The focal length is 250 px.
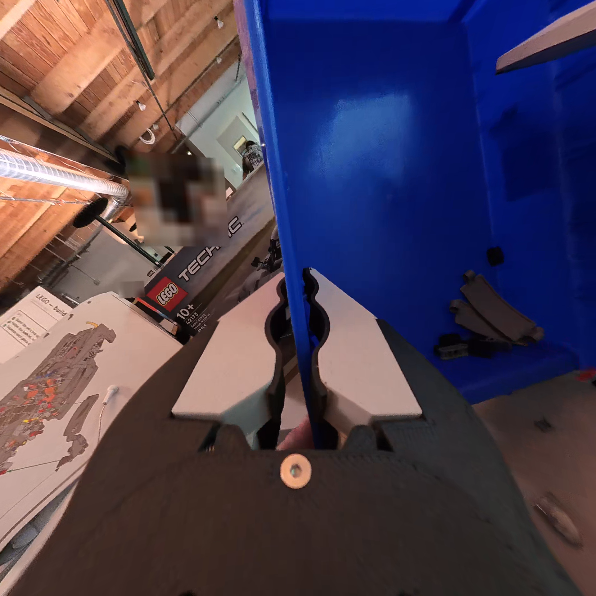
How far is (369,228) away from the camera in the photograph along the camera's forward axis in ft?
0.61

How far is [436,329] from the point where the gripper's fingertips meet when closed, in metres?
0.13

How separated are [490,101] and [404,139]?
72mm

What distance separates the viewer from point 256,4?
0.08 m

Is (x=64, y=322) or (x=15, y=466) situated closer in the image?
(x=15, y=466)

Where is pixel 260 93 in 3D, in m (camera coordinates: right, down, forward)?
(-0.013, -0.069, 0.084)

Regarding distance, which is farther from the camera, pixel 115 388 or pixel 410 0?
pixel 115 388

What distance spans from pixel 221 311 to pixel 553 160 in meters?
0.38

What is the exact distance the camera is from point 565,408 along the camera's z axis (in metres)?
0.19

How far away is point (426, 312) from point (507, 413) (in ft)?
0.36

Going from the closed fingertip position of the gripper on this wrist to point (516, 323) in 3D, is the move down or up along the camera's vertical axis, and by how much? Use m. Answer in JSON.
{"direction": "down", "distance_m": 0.035}

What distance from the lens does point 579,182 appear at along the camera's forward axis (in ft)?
0.51

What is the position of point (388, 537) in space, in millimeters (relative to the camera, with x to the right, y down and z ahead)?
(15, 39, 41)

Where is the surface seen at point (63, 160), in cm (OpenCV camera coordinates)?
(-335.6, -196.7, 357.3)

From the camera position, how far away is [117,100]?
4214 mm

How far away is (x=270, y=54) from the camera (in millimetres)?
168

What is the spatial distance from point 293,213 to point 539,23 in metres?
0.19

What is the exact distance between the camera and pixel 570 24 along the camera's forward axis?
113mm

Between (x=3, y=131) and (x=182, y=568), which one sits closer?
(x=182, y=568)

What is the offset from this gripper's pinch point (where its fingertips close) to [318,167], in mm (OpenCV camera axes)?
(14, -78, 27)

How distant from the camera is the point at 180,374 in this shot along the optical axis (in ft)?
0.24

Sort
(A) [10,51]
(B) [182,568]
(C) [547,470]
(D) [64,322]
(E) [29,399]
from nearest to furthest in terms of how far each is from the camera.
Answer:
(B) [182,568] → (C) [547,470] → (E) [29,399] → (D) [64,322] → (A) [10,51]

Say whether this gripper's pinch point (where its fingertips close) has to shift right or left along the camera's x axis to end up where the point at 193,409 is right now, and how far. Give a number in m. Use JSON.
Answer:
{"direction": "left", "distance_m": 0.027}

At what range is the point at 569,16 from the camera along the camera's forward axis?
115 millimetres

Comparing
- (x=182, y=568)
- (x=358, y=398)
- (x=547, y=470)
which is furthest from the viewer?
(x=547, y=470)

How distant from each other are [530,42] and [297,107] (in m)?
0.12

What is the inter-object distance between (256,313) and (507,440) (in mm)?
232
